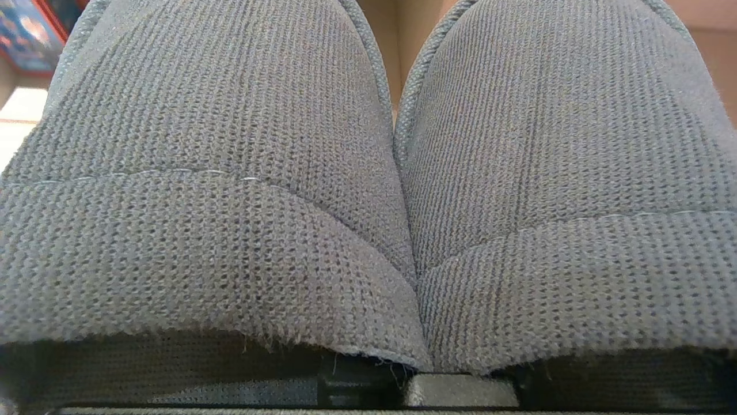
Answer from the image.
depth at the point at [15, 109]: 708 mm
